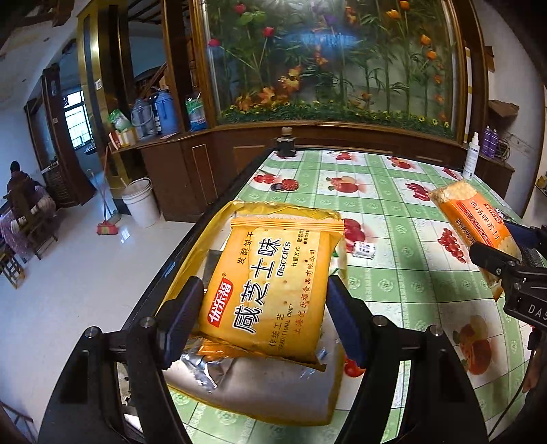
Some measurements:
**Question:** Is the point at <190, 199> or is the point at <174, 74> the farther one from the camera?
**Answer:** point at <190, 199>

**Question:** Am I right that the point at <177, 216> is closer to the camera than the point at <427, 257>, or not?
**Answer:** No.

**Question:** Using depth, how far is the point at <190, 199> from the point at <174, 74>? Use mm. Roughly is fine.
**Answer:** 970

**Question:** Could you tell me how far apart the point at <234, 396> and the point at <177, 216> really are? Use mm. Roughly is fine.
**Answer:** 1714

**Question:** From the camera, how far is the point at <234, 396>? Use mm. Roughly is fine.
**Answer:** 150

